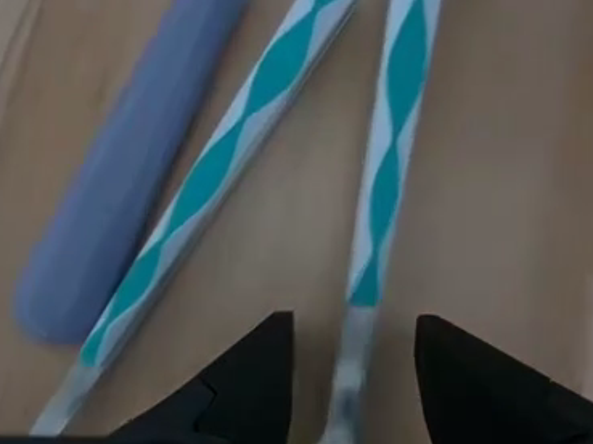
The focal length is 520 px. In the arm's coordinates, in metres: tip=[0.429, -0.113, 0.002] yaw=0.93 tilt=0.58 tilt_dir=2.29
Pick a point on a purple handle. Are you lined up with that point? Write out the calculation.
Purple handle: at (127, 168)
Going straight down, the gripper lands at: (363, 344)
Offset right in the image ≈ -0.049 m
Offset up in the image ≈ 0.036 m
Image right, in the arm's axes = (cos(yaw), sin(yaw)) = (cos(0.93), sin(0.93)) = (0.598, 0.802)
Image up, in the arm's axes = (-sin(yaw), cos(yaw)) = (-0.802, 0.598)
Move = offset right · image right + offset up · image up = -0.049 · (0.598, 0.802) + 0.036 · (-0.802, 0.598) = (-0.058, -0.018) m
Goal = tip + move = (0.429, -0.113) + (-0.058, -0.018) = (0.371, -0.131) m
Length of the move = √((-0.058)² + (-0.018)²) = 0.061 m
Lined up (within 0.02 m)? 0.061 ≥ 0.02, so no
